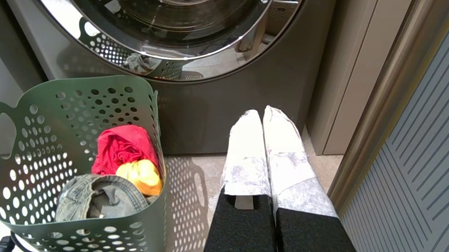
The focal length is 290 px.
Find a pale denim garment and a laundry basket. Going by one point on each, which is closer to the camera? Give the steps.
Pale denim garment: at (98, 196), depth ~ 60.2 cm
Laundry basket: at (68, 109), depth ~ 67.8 cm
Depths: 60.2 < 67.8
Answer: pale denim garment
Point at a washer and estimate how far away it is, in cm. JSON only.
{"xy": [215, 30], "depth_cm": 60.5}
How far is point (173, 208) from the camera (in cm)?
76.9
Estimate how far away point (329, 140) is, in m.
0.845
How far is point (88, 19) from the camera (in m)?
0.556
